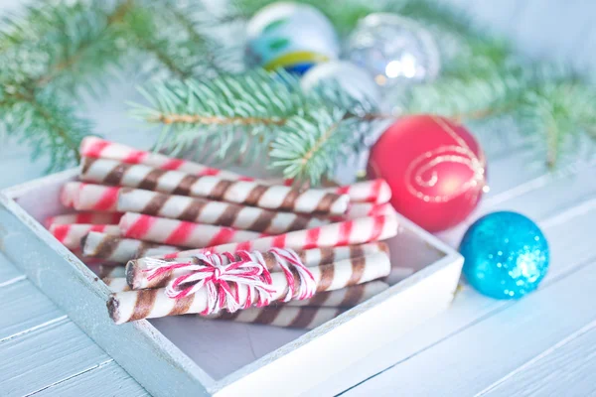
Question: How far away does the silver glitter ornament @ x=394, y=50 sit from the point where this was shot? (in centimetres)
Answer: Roughly 59.2 centimetres

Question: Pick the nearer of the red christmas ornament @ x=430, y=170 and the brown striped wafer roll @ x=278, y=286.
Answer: The brown striped wafer roll

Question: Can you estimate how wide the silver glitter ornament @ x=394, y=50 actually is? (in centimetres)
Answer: Roughly 5.8 centimetres

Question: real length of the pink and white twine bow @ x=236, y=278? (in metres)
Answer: Roughly 0.069 metres

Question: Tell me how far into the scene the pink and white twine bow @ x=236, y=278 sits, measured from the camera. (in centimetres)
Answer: Roughly 41.0 centimetres

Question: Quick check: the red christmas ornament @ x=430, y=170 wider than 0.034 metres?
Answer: Yes

